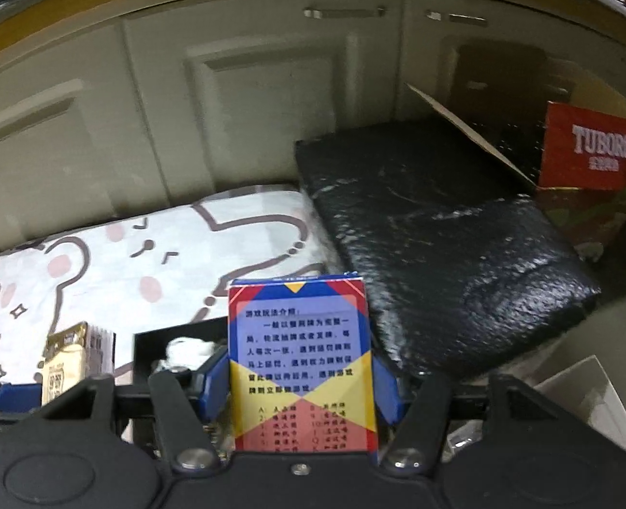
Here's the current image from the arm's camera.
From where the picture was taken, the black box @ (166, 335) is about 28 cm away.
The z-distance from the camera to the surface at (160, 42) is 34 cm.
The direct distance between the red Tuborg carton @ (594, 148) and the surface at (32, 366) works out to 76 cm.
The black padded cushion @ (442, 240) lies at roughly 33 cm from the camera.
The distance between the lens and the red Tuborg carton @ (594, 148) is 35 cm.
